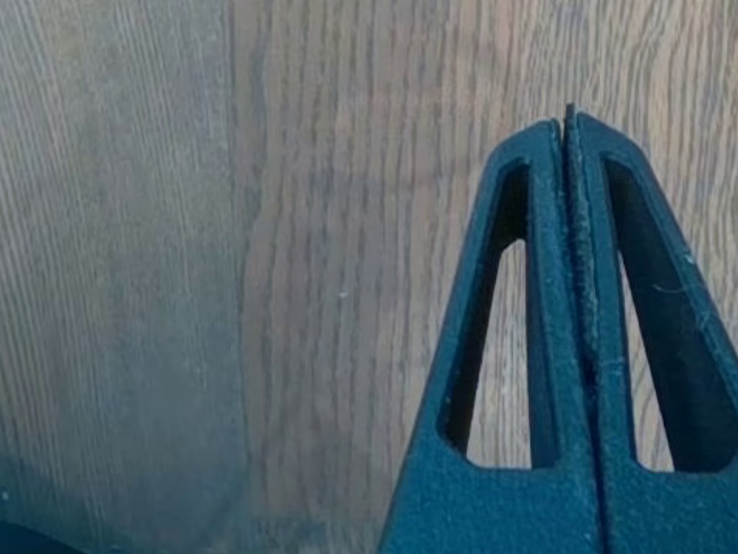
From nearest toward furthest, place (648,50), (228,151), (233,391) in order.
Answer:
(648,50) → (228,151) → (233,391)

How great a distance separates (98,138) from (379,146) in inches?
4.89

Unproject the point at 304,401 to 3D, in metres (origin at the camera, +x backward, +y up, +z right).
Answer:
(-0.493, -0.058, -0.029)

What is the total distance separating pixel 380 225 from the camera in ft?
1.465

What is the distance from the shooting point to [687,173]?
413 millimetres

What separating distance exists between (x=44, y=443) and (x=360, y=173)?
0.222 meters

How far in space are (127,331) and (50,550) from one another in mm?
131

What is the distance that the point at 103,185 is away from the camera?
18.14 inches

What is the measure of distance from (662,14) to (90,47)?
24.0 cm

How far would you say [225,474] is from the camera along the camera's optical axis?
1.701 ft

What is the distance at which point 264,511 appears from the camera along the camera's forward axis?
524mm

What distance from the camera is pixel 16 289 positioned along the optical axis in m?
0.492

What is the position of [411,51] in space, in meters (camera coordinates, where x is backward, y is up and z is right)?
(-0.410, 0.094, 0.018)

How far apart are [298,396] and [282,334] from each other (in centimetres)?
3.4

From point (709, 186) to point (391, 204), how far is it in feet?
0.453

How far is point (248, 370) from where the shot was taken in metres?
0.490

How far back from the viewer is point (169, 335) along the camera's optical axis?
489 mm

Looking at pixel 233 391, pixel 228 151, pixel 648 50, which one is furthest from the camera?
pixel 233 391

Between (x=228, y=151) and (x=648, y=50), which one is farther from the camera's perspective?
(x=228, y=151)

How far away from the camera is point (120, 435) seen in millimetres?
518

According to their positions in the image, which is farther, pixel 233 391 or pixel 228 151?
pixel 233 391

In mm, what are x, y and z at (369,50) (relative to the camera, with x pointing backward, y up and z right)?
(-413, 95, 1)
